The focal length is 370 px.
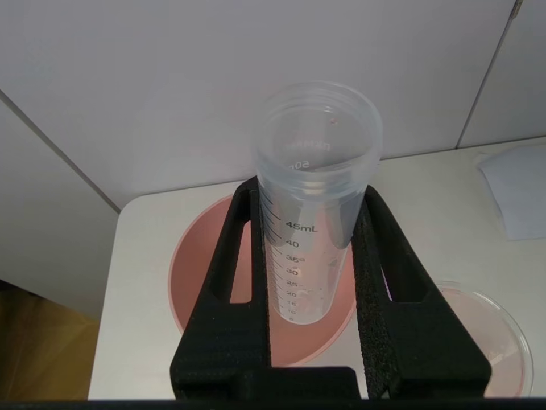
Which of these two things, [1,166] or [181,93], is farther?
[1,166]

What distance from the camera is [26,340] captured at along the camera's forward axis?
1.146 meters

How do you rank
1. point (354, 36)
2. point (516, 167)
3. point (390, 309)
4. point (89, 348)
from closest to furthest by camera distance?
point (390, 309)
point (354, 36)
point (516, 167)
point (89, 348)

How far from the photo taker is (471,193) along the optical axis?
368 millimetres

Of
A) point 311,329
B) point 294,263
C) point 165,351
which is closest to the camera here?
point 294,263

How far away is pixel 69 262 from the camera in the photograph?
58.4 centimetres

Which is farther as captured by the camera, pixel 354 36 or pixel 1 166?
pixel 1 166

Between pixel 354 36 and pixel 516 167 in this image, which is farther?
pixel 516 167

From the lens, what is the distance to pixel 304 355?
0.874ft

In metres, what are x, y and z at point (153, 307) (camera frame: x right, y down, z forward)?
(-0.116, 0.099, 0.358)

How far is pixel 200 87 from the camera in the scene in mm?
303

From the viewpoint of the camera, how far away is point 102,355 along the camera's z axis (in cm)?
34.2

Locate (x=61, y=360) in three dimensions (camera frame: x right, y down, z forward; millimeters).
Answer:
(-632, 464, 1096)

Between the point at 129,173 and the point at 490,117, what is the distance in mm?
374

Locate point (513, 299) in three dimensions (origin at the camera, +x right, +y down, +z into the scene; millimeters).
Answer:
(208, 81, 314)

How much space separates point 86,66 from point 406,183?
0.314 meters

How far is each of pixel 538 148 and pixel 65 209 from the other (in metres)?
0.532

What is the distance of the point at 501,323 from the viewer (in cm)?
21.4

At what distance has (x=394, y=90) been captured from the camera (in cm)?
32.3

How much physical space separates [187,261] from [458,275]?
9.49 inches

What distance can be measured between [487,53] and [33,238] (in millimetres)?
572

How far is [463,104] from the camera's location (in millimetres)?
343

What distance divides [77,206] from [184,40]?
264 millimetres
